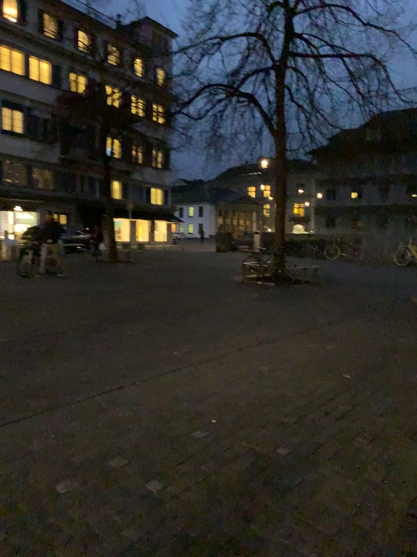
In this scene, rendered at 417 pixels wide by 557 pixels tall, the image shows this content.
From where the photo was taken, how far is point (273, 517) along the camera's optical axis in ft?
7.00

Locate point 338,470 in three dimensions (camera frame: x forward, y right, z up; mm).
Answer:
(2586, 738, -1109)

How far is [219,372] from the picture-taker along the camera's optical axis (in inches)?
172

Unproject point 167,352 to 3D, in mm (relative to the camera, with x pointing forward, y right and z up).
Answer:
(4996, -439, -868)

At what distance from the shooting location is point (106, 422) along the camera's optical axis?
3113mm

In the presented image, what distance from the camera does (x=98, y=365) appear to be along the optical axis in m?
4.40

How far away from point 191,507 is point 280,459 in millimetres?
711

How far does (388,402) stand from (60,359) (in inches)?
119

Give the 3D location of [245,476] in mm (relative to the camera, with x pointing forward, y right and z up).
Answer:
(2484, 204, -1100)

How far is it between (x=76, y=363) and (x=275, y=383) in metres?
1.91

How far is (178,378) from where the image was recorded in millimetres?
4125

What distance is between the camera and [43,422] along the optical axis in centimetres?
308

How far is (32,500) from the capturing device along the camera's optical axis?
2.20 meters

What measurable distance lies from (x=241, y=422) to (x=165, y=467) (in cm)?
81

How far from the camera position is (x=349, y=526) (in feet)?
6.87

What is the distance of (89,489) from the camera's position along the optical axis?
2.31 m
